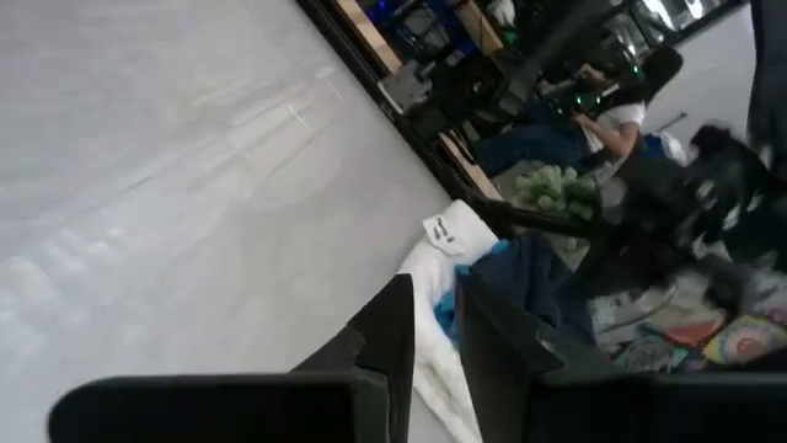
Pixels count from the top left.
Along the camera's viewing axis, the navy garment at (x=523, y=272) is 39.0 cm out.
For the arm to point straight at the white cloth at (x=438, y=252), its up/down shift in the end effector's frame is 10.8 cm down.
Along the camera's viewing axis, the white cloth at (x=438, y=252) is 40.4 cm out.
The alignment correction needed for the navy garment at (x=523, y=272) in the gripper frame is 11.3 cm right and 12.1 cm down.
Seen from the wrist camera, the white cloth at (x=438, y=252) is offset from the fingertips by 3.1 cm right.
